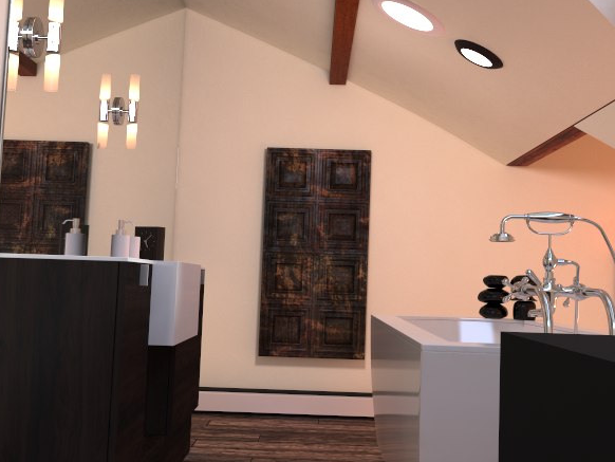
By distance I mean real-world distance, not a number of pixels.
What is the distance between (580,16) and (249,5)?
2448 millimetres

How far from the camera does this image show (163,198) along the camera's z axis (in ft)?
17.5

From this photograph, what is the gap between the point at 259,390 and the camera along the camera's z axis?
566cm

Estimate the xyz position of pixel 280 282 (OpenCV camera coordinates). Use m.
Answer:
(-0.16, 0.31, 5.71)

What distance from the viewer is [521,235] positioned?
19.0 feet

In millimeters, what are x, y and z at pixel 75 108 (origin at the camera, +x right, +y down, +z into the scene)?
(-833, -440, 3339)

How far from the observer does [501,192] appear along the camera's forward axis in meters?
5.81

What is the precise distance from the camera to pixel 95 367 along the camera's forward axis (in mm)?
2559

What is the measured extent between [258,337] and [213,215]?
0.80 metres

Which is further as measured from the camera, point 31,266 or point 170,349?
point 170,349

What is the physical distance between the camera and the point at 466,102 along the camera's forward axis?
195 inches

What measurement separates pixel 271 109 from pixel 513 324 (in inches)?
89.2

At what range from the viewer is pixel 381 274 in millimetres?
5781

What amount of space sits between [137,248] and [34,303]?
4.30 ft

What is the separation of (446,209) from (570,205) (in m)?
0.76

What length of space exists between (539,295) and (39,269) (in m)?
1.34

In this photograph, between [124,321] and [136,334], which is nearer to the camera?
[124,321]

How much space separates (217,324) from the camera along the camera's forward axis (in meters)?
5.77

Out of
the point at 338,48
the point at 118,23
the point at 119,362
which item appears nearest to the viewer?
the point at 119,362

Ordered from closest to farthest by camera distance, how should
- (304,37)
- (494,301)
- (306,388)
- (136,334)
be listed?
(136,334) < (494,301) < (304,37) < (306,388)

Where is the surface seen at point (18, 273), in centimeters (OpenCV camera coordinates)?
(-80, 12, 257)

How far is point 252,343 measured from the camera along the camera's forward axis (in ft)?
18.9
